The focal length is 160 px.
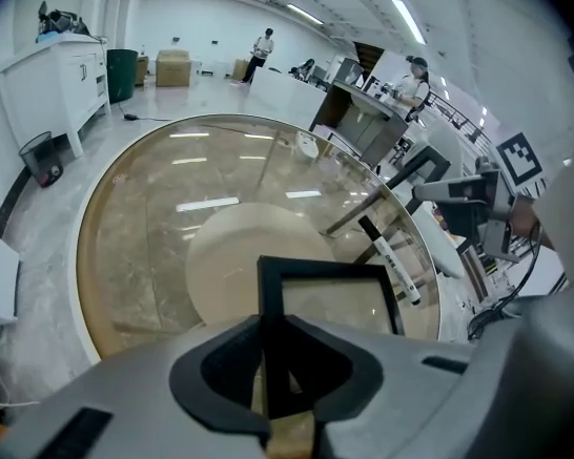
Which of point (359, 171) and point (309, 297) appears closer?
point (309, 297)

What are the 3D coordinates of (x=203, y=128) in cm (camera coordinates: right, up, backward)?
(-16.6, 21.1, -27.2)

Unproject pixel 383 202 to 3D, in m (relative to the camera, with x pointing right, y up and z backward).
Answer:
(0.279, 0.081, -0.430)

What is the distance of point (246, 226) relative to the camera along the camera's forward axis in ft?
1.47

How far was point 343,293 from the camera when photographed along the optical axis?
130mm

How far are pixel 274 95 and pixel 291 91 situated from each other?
1.379 ft

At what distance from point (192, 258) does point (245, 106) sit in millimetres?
2431

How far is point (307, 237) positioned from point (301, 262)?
0.41 metres

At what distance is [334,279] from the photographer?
0.435 feet

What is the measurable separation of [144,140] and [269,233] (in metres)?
0.37

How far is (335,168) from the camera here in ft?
1.56

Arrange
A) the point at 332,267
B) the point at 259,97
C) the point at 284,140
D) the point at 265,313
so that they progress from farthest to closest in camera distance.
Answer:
the point at 259,97 → the point at 284,140 → the point at 332,267 → the point at 265,313

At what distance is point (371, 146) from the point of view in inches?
51.82

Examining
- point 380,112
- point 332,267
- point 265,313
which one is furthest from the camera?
point 380,112

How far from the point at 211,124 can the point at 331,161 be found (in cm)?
34.7

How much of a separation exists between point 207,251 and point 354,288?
34.0 cm

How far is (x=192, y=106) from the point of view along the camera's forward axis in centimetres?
138.3

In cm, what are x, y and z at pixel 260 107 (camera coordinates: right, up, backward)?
(-37.1, 187.8, -209.8)

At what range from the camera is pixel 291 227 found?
52.7 centimetres

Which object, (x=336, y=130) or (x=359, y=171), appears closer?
(x=359, y=171)

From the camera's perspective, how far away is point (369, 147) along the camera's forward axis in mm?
1315

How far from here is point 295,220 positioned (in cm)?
55.6

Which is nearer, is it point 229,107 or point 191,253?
point 191,253
